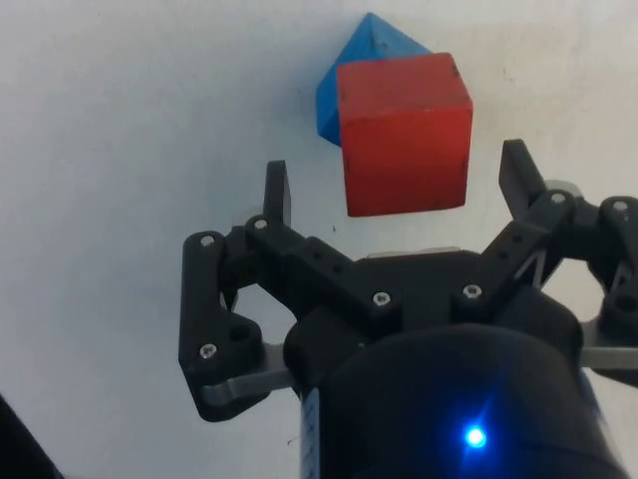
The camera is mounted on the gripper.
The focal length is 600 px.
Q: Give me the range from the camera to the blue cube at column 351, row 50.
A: Close to 29.5 cm.
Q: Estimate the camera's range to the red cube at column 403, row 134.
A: 22.4 cm from the camera.
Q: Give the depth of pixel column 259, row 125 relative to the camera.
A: About 33.9 cm from the camera.
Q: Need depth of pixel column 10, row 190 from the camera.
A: Somewhere near 36.8 cm.
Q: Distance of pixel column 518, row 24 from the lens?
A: 30.3 cm, roughly.
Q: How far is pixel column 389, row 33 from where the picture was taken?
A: It's about 28.8 cm away.
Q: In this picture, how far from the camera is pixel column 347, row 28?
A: It's about 30.4 cm away.
